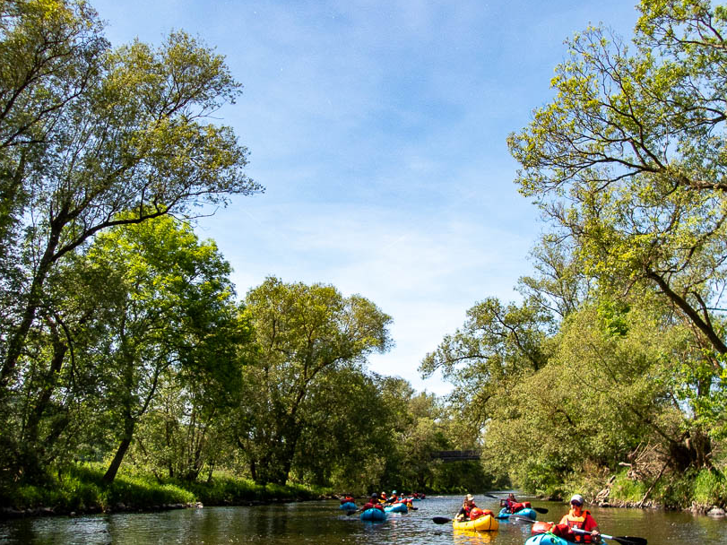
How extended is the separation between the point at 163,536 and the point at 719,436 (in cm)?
1845

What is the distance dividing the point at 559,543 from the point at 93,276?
18295 mm

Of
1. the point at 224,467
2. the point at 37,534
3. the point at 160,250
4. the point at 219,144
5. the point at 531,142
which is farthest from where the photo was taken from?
the point at 224,467

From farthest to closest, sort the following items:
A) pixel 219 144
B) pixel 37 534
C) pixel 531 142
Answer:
pixel 219 144 > pixel 531 142 > pixel 37 534

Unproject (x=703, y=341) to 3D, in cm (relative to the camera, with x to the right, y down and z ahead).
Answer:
(1328, 268, 2309)

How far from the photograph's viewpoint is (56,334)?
2307 centimetres

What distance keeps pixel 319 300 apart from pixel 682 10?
3184 cm

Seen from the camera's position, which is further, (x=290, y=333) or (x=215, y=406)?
(x=290, y=333)

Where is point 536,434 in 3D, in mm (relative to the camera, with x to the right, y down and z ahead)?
(9194, 8590, 32082)

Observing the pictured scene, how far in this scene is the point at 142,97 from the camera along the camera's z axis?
24062 mm

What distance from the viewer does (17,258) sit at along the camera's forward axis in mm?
21278

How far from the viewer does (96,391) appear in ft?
77.9

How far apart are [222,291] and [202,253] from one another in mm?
2496

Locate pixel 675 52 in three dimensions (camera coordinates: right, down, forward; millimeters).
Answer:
(10171, -7176, 19526)

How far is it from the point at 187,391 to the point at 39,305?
13.8 meters

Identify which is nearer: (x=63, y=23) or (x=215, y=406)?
(x=63, y=23)

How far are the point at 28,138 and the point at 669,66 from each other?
70.7ft

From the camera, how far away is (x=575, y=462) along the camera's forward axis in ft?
109

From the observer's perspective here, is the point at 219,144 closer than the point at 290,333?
Yes

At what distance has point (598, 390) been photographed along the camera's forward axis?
27.4 metres

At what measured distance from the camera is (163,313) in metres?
31.5

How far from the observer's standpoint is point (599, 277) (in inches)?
851

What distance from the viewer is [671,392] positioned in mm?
24389
